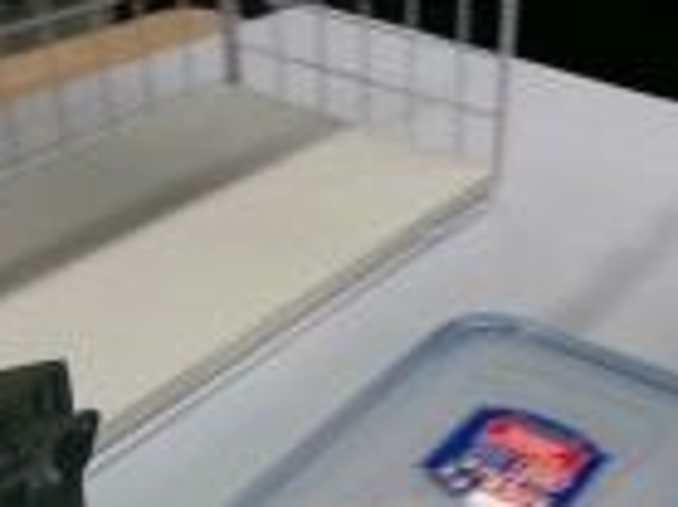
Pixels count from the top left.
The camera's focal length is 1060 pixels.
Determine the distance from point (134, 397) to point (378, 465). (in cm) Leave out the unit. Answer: 11.3
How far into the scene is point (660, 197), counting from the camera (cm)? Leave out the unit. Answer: 48.2
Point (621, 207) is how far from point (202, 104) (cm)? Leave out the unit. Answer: 20.6
